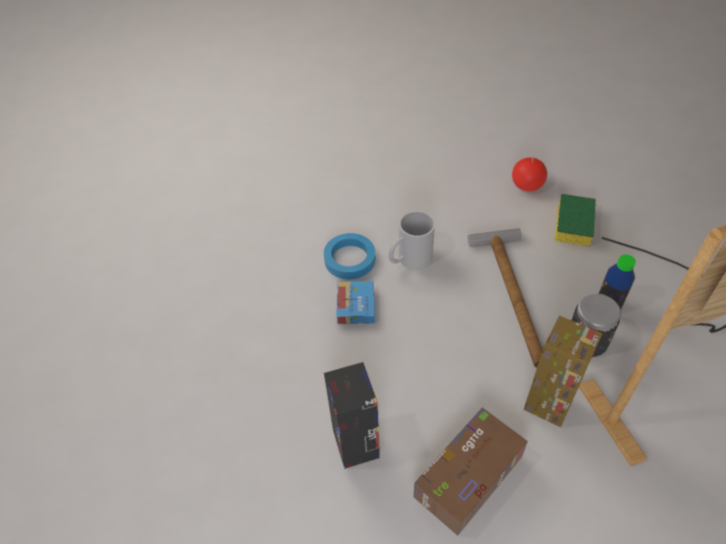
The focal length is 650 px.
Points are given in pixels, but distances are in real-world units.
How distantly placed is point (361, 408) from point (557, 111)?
1.07 meters

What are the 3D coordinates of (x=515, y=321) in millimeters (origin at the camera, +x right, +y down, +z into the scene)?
(296, 96, 1262)

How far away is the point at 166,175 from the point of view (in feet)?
5.14

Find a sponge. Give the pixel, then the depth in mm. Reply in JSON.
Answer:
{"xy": [575, 219], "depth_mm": 1378}

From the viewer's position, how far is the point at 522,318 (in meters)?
1.24

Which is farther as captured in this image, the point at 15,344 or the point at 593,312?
the point at 15,344

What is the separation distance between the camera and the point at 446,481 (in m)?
1.00

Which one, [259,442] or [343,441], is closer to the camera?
[343,441]

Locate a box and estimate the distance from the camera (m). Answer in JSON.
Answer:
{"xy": [561, 370], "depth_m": 1.004}

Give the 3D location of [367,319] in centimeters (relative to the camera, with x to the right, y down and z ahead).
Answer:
(1.0, 9.2, 126.0)

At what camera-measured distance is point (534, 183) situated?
144.1 centimetres

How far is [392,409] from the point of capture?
3.781 ft

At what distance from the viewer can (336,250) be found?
1.39 meters

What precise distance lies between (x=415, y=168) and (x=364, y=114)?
0.24 meters

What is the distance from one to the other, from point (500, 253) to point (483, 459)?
46.8 cm

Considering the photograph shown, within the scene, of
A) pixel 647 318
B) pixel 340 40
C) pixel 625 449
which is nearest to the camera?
pixel 625 449

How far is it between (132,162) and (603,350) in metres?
1.16

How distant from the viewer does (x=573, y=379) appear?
100.4 cm

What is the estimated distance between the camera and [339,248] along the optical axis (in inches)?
55.02
